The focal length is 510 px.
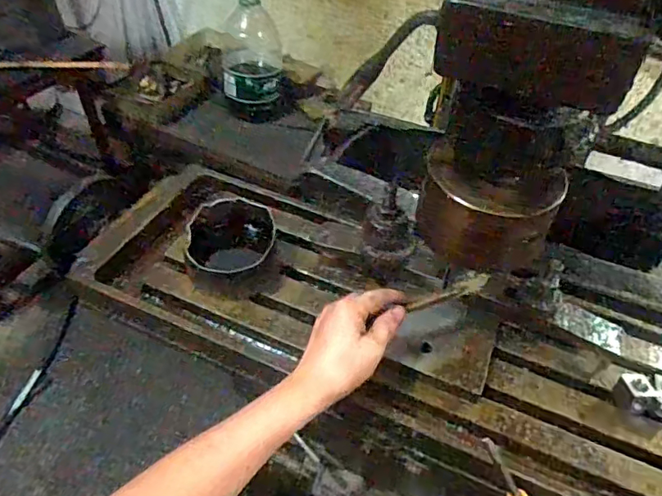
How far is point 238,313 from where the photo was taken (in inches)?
23.22

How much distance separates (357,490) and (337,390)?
0.263 metres

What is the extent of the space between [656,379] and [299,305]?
387 millimetres

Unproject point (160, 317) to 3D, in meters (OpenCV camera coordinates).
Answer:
(-0.188, 0.077, 0.577)

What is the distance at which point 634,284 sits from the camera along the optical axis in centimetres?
60.3

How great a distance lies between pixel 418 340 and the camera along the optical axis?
0.540 meters

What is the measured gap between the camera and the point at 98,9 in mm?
2049

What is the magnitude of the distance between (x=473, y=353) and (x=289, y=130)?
3.939 feet

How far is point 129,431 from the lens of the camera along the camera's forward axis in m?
0.546

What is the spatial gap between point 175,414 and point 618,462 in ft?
1.463

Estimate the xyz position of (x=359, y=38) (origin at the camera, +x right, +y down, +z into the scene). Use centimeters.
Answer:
(9.6, -71.0, 170.1)

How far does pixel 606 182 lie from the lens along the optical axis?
0.599 meters

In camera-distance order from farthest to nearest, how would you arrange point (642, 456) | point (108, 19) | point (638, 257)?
1. point (108, 19)
2. point (638, 257)
3. point (642, 456)

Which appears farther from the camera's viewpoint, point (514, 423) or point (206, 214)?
point (206, 214)

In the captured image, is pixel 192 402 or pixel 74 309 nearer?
pixel 74 309

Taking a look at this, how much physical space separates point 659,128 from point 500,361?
125.3cm

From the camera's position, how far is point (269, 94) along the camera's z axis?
1556 millimetres

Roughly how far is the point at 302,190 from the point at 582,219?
14.80 inches

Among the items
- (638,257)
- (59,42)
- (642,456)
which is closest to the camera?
(642,456)

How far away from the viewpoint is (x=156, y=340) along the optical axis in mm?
571

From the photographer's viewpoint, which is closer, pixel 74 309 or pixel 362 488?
pixel 74 309

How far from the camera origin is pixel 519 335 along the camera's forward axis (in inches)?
22.25

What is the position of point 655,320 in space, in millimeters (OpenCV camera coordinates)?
(384, 86, 595)
